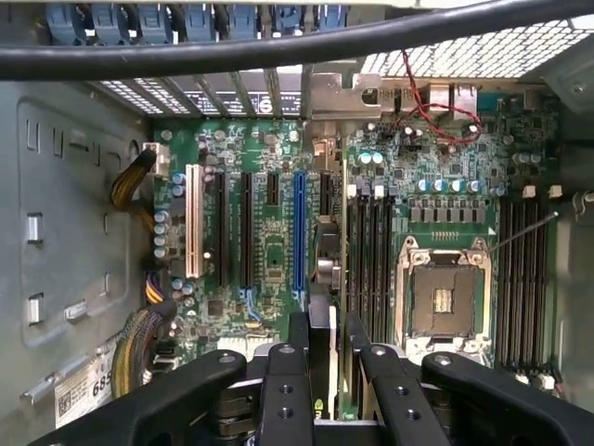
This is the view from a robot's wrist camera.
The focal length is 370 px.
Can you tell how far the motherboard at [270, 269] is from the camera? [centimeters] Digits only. 29.1
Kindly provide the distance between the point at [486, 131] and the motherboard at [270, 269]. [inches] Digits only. 8.0
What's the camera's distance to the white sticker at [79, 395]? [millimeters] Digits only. 205
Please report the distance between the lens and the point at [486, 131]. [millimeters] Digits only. 288
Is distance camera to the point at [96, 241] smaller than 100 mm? No
